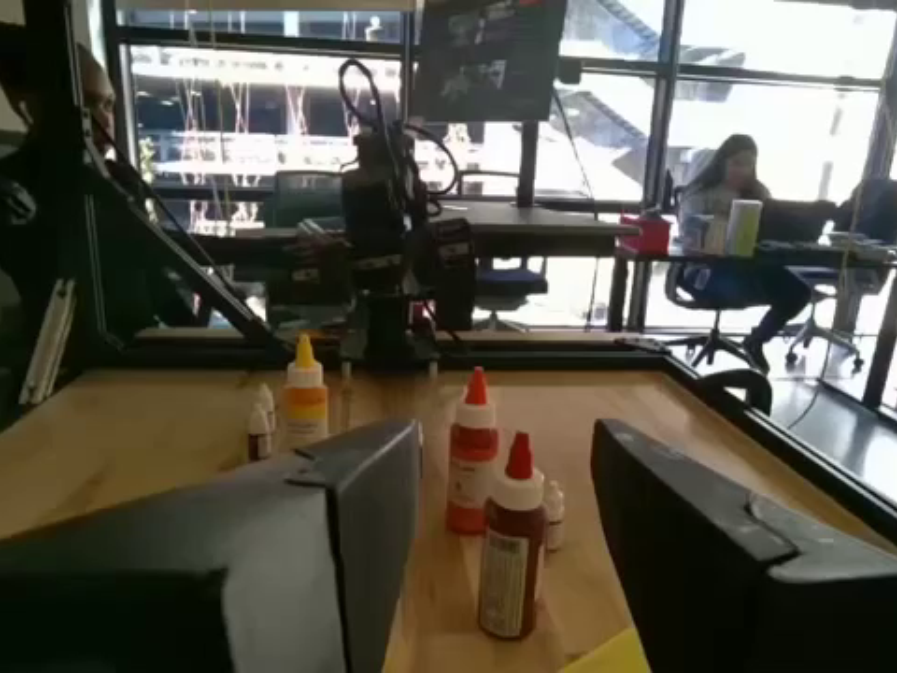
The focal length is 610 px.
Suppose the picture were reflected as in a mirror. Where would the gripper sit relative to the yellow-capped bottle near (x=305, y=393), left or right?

Left

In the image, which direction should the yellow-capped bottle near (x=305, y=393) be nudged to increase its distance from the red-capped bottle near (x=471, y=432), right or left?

Left

